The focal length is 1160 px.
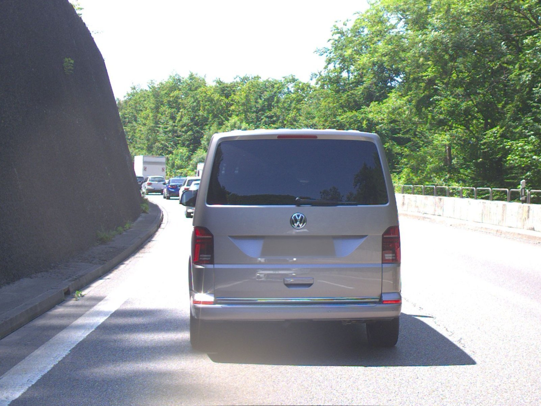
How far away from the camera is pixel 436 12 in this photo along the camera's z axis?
55.1 m

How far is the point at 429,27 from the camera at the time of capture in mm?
55806

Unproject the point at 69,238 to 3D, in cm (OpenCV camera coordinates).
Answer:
(-340, 60, 1962)

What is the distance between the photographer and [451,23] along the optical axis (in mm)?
54428

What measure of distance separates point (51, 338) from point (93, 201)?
507 inches

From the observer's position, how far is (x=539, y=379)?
9021mm

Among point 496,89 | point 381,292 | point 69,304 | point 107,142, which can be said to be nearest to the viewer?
point 381,292

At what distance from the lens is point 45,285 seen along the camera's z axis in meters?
15.5

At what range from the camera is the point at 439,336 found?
449 inches

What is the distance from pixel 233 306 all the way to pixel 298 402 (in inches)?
53.7

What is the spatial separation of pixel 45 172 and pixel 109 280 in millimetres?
2580

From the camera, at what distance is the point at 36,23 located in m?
22.9

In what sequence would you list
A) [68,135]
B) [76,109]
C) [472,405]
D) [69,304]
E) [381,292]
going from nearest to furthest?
1. [472,405]
2. [381,292]
3. [69,304]
4. [68,135]
5. [76,109]

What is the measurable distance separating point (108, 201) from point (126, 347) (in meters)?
15.8

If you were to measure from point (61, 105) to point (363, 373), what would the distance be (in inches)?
601

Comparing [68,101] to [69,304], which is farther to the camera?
[68,101]

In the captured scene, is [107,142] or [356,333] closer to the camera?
[356,333]

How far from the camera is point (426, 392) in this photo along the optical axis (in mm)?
8544

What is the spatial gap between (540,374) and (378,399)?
1717 mm

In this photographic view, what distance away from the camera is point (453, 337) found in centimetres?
1126

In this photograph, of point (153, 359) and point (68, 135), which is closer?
point (153, 359)

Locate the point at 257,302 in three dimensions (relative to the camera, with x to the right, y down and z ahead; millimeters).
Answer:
(-104, 798, 9352)

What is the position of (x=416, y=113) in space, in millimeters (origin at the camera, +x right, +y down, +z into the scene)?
(8499, -5196, 67263)
